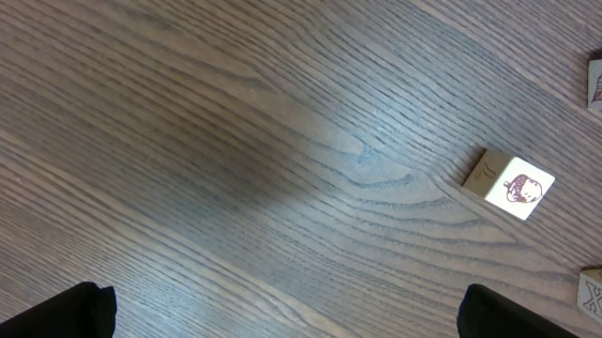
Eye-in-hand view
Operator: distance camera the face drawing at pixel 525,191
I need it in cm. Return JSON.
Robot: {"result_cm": 20.6}
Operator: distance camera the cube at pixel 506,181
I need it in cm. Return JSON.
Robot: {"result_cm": 20.6}
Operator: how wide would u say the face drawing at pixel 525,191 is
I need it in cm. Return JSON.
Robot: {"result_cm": 2.0}
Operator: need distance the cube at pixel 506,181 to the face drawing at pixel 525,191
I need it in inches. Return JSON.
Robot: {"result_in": 0.5}
